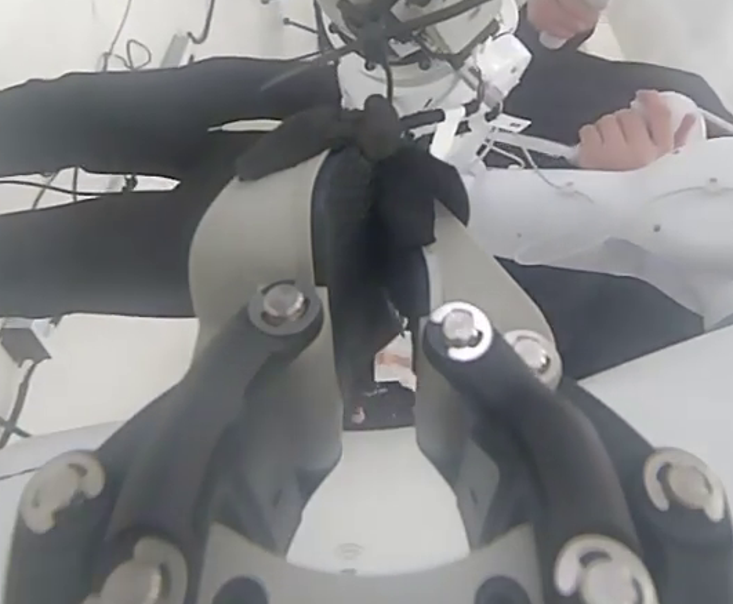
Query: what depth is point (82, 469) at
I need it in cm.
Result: 8.1 cm
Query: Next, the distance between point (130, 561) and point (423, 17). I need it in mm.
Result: 159 mm
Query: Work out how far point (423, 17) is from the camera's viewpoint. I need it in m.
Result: 0.174 m
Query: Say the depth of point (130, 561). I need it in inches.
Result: 2.7 in
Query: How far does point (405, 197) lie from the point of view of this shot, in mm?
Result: 119 mm
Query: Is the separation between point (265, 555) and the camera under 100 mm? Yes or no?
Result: yes
